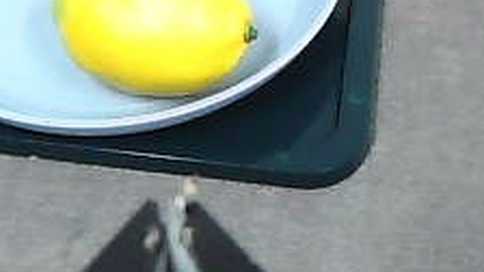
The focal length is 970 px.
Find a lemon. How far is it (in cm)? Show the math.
Location: (156, 20)
Edge pixels: (57, 21), (251, 21)
Apparent size = 251 − 57 = 194 px
Physical size ≈ 7.3 cm
Distance = focal length × physical size ÷ apparent size = 970 × 7.3 ÷ 194 = 36.5 cm
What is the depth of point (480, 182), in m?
0.352
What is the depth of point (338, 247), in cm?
33.7
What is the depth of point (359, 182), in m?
0.355
